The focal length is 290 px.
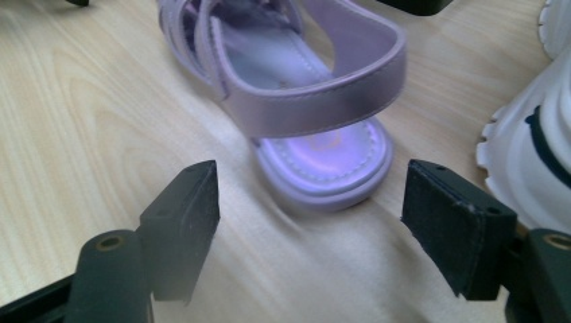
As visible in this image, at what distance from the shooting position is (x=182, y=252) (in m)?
0.066

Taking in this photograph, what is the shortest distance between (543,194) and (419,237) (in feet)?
0.141

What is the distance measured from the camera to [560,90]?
99 millimetres

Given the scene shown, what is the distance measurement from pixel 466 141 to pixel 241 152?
104 millimetres

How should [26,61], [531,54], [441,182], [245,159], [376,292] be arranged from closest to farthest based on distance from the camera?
[441,182]
[376,292]
[245,159]
[531,54]
[26,61]

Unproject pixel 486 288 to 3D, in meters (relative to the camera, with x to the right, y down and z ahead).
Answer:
(0.047, 0.029, 0.067)

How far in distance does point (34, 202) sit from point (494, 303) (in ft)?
0.617

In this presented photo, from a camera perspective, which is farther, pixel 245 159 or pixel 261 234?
pixel 245 159

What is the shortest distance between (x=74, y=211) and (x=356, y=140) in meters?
0.130

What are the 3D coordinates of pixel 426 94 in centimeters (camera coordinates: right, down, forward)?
(7.3, -3.4, 15.0)

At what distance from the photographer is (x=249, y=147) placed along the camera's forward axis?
0.142 m

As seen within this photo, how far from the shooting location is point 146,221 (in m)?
0.064

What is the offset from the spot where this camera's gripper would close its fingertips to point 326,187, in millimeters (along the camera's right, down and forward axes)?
(7, 4, 2)

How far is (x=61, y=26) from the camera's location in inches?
8.78

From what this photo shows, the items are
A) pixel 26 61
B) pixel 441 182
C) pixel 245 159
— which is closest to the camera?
pixel 441 182

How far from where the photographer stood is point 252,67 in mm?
158

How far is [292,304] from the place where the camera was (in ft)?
0.335

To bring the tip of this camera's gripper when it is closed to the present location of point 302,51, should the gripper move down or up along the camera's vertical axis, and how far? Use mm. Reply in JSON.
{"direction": "up", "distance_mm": 66}

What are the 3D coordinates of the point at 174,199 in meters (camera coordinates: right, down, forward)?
(-0.027, 0.010, 0.072)

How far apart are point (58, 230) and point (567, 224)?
0.191m

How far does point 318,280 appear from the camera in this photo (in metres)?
0.106

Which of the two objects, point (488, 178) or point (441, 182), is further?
point (488, 178)

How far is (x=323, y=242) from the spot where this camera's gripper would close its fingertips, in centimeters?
2.6

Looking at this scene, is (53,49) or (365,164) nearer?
(365,164)

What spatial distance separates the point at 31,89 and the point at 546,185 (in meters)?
0.266

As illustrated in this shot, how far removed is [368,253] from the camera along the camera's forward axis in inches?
4.30

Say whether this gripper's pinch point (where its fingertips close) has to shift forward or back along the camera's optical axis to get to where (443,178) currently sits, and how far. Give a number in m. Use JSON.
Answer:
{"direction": "back", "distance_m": 0.033}
